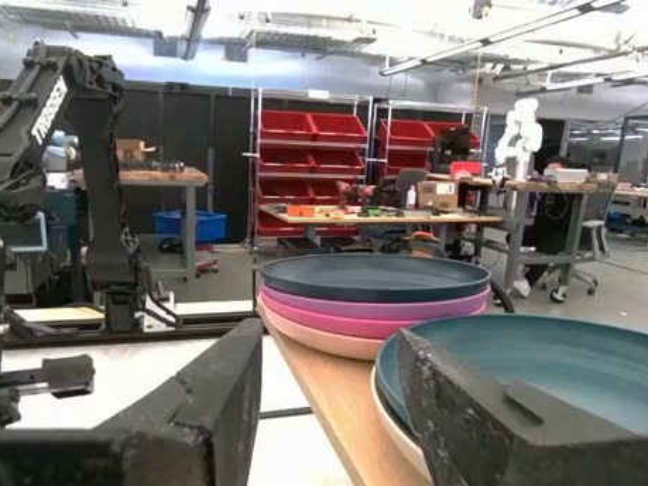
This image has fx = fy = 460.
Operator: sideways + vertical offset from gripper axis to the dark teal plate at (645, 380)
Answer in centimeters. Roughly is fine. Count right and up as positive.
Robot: (20, -10)
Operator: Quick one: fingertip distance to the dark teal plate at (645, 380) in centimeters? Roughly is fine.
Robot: 26
